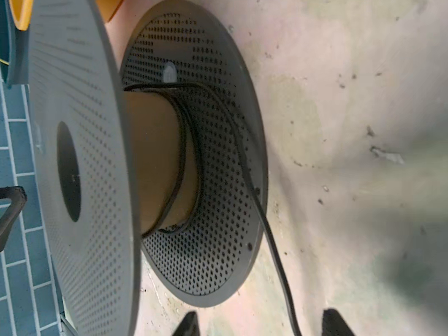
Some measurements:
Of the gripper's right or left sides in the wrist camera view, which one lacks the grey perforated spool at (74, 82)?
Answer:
Right
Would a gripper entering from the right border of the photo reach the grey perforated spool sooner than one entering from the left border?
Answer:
No
